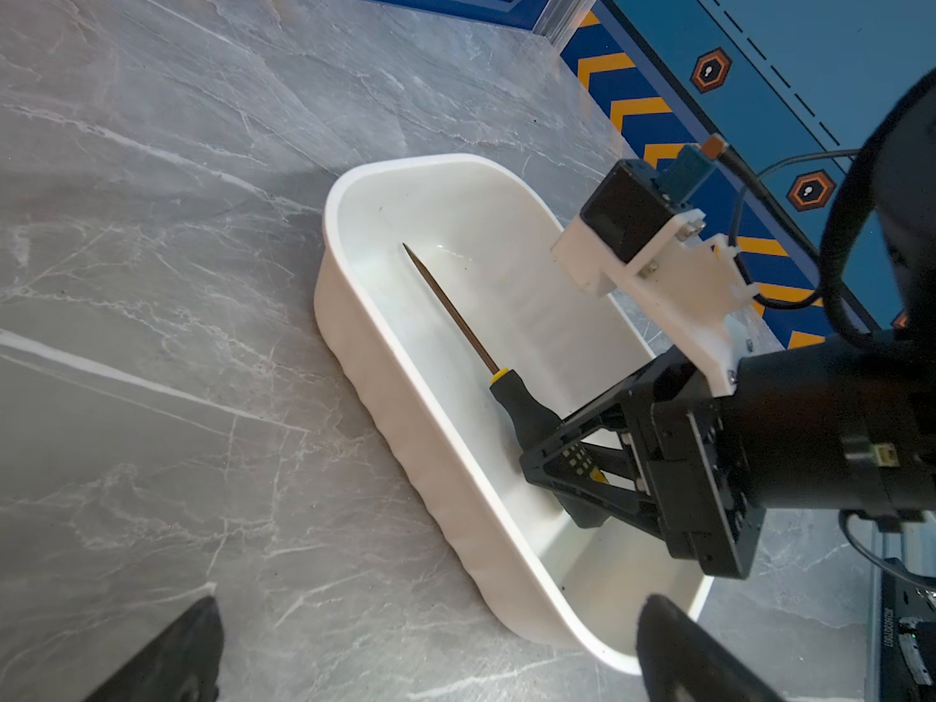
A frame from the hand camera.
Relative to my fingertips, how far to the side is the bin located at (x=419, y=424)?
left: 0.7 centimetres
